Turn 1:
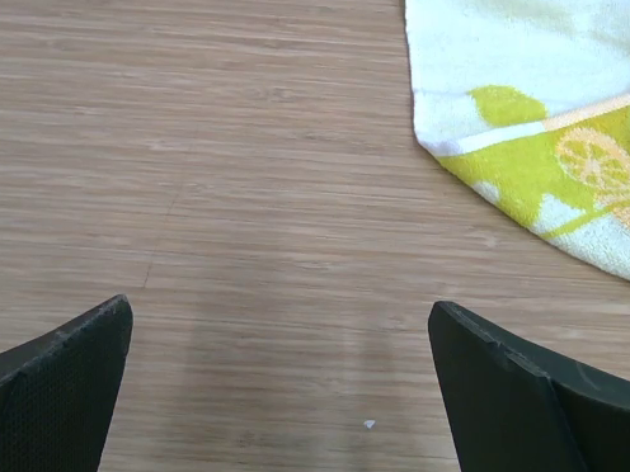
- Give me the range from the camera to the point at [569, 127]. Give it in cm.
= 25
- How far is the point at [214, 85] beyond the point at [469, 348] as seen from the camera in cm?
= 13
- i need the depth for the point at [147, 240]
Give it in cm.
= 21
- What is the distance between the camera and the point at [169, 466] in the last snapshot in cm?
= 17
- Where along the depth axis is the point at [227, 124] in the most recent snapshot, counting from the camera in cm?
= 24
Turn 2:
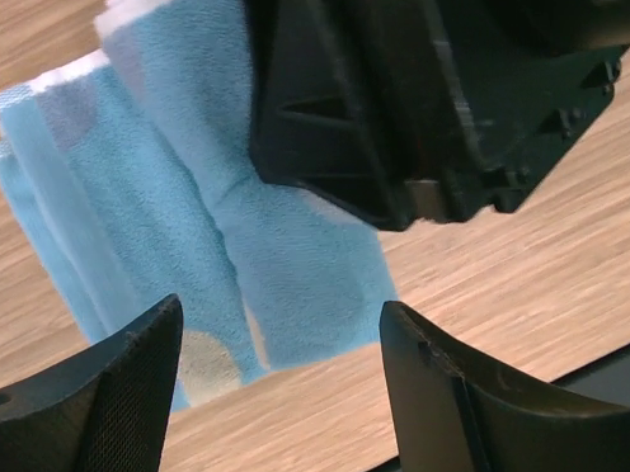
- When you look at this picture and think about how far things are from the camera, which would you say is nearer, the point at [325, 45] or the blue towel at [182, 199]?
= point at [325, 45]
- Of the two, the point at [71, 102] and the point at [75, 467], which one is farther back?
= point at [71, 102]
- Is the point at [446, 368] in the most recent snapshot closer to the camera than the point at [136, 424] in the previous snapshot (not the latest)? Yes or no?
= yes
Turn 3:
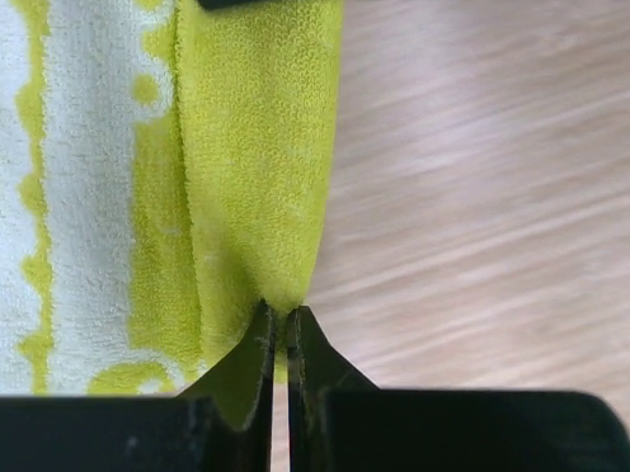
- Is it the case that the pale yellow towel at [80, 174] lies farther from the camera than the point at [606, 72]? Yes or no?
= no
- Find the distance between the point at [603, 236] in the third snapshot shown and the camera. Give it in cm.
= 17
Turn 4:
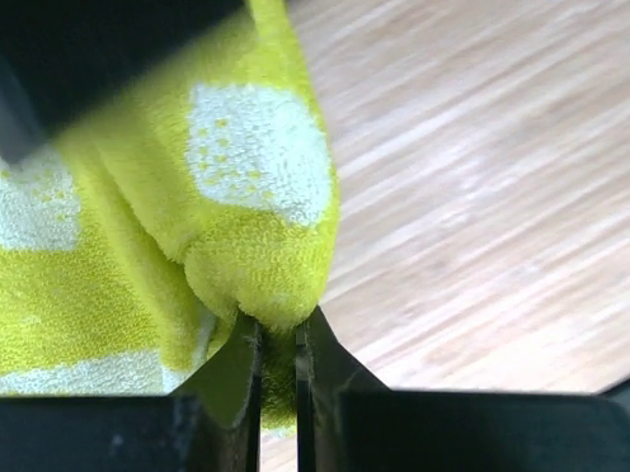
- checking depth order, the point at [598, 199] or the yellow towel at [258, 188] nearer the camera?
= yellow towel at [258, 188]
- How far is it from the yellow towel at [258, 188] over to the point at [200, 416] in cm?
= 8
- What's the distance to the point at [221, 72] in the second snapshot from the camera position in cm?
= 16
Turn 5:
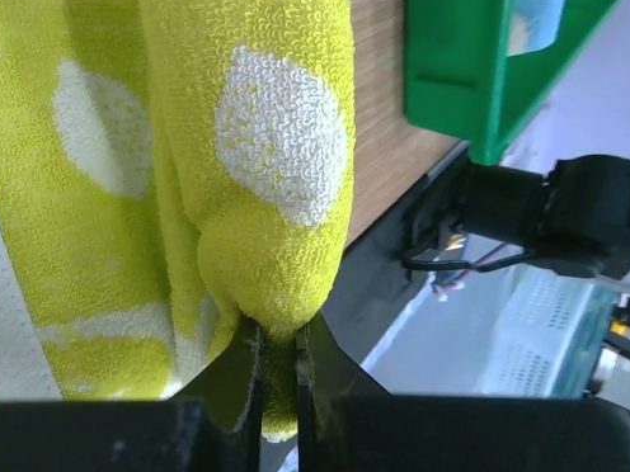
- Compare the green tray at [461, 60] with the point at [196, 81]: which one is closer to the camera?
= point at [196, 81]
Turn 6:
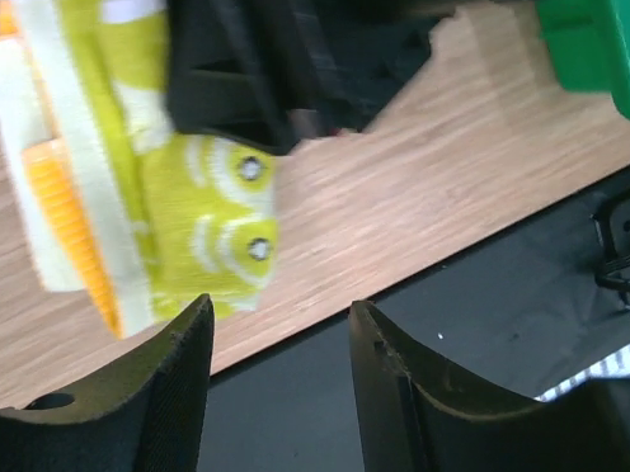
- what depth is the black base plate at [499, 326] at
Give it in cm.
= 28
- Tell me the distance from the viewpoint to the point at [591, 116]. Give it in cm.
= 27
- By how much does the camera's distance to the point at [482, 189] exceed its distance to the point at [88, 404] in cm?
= 19
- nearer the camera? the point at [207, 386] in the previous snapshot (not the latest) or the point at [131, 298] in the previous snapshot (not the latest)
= point at [207, 386] in the previous snapshot (not the latest)
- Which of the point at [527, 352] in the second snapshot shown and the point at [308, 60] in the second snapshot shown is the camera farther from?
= point at [527, 352] in the second snapshot shown
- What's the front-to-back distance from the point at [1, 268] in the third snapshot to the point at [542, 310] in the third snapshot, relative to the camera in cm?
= 5
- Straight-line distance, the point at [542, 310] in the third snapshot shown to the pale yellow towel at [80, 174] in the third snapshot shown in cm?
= 16
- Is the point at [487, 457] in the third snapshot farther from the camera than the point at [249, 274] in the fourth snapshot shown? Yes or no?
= no
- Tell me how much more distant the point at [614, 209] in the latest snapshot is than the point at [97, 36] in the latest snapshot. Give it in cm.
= 8
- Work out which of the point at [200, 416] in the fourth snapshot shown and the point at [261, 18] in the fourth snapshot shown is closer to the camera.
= point at [200, 416] in the fourth snapshot shown
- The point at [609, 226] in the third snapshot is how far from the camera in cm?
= 17
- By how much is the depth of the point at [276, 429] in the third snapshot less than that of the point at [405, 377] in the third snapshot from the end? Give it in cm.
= 10
